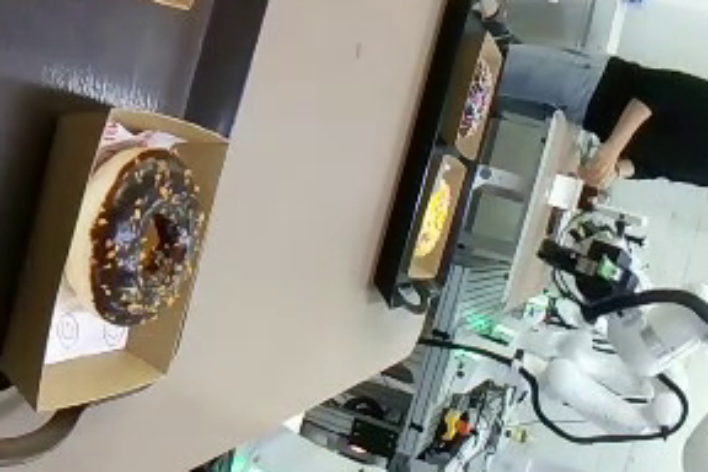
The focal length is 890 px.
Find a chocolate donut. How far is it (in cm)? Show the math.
Position in the image: (141, 222)
Edge pixels: (115, 324), (159, 150)
Span in the image = √((159 − 115)² + (324 − 150)²) = 179 px
True span ≈ 9.0 cm
Distance = focal length × true span / span in the image = 890 × 9.0 / 179 = 44.7 cm
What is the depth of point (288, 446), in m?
1.226
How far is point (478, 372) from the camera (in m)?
2.920
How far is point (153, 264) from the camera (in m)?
0.456
